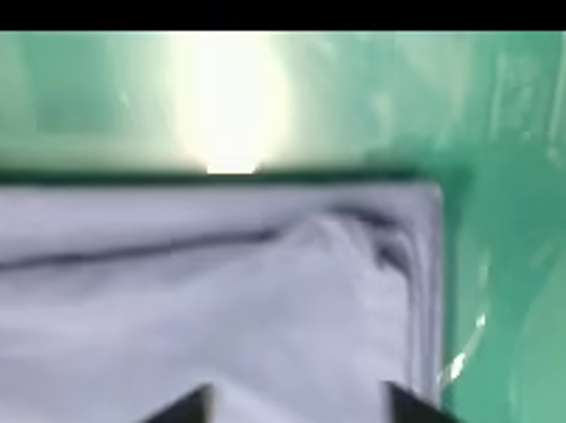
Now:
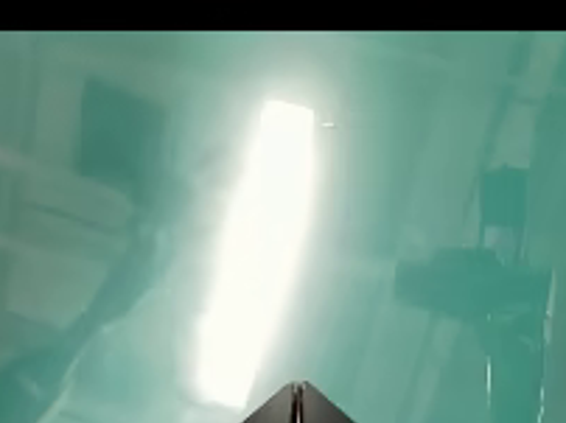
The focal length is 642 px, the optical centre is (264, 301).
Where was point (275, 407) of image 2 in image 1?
on the gripper
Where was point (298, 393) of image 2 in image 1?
on the gripper
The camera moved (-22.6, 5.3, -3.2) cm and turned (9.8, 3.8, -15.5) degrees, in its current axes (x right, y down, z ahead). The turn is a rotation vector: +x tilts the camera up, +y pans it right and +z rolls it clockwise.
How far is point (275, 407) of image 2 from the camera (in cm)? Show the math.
In image 1: it moves with the camera, so can't triangulate
Estimated depth ≈ 14.8 cm
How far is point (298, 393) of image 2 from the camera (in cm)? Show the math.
In image 1: it moves with the camera, so can't triangulate
Estimated depth ≈ 15.9 cm
